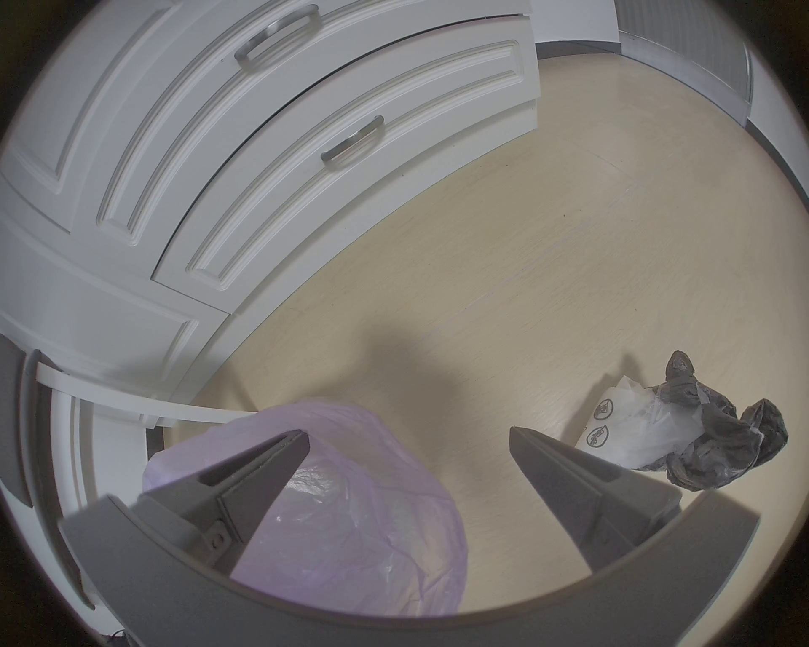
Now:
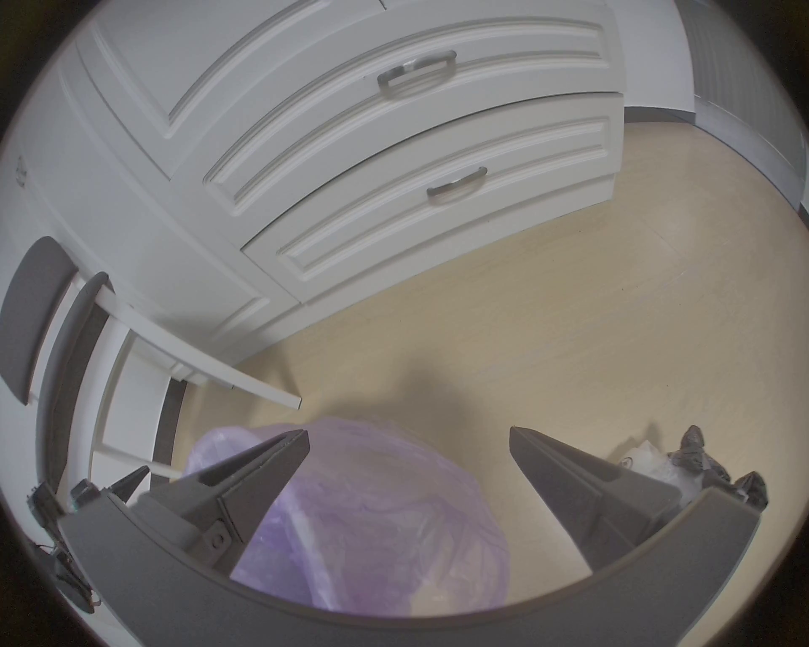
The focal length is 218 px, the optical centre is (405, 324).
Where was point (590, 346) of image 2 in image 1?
[537, 282]
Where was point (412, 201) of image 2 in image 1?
[308, 173]
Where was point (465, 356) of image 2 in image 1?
[404, 325]
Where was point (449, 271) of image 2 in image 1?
[373, 238]
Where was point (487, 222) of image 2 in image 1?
[401, 176]
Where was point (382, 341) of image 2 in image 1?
[319, 331]
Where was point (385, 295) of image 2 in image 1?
[313, 281]
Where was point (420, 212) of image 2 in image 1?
[320, 182]
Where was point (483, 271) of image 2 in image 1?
[408, 228]
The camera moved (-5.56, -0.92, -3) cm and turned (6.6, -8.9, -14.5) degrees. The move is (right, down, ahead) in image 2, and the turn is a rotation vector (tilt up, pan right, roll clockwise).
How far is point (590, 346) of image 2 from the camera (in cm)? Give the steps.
In image 1: (537, 282)
Lens distortion: too large to triangulate
Depth ≈ 26.4 cm
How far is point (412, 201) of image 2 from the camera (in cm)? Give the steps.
In image 1: (308, 173)
Lens distortion: too large to triangulate
Depth ≈ 34.2 cm
